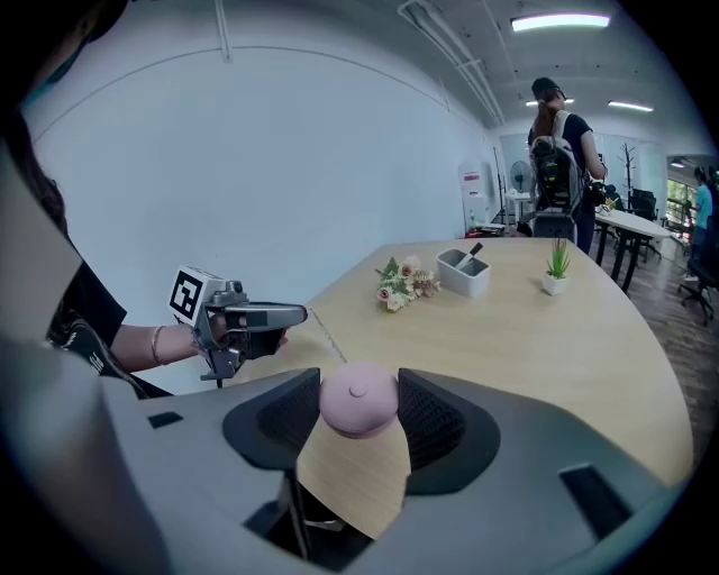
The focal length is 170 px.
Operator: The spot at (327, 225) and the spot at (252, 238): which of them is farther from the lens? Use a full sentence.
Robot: Between the spot at (252, 238) and the spot at (327, 225), the one that lies farther from the camera is the spot at (327, 225).
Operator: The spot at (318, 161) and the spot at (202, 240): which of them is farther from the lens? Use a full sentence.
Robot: Between the spot at (202, 240) and the spot at (318, 161), the one that lies farther from the camera is the spot at (318, 161).
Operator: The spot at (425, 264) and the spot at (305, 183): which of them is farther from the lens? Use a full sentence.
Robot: Between the spot at (305, 183) and the spot at (425, 264), the one that lies farther from the camera is the spot at (305, 183).
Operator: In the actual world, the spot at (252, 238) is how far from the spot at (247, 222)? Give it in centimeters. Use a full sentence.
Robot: Measured in 3D, the distance from the spot at (252, 238) to the spot at (247, 222) is 6.9 cm.
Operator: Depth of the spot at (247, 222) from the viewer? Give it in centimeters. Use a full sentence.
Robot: The distance between the camera and the spot at (247, 222) comes out to 60.6 cm.
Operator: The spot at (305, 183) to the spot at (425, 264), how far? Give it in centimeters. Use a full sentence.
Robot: The distance of the spot at (305, 183) from the spot at (425, 264) is about 66.6 cm.
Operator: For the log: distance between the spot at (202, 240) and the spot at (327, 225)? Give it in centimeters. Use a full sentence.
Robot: A string stretched from the spot at (202, 240) to the spot at (327, 225) would measure 56.9 cm.
